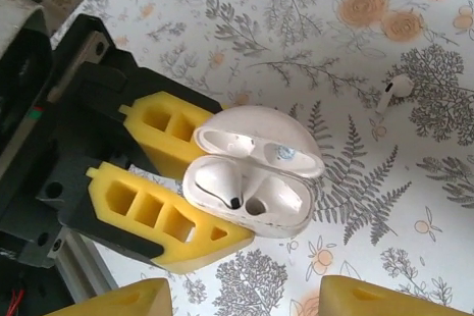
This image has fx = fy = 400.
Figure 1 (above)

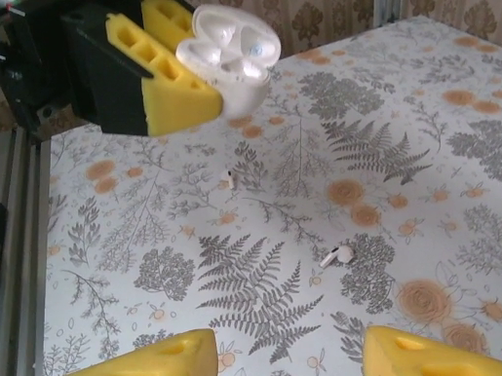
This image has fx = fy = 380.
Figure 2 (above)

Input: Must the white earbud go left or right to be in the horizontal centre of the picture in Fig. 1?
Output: left
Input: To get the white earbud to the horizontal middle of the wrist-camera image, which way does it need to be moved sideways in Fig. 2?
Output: left
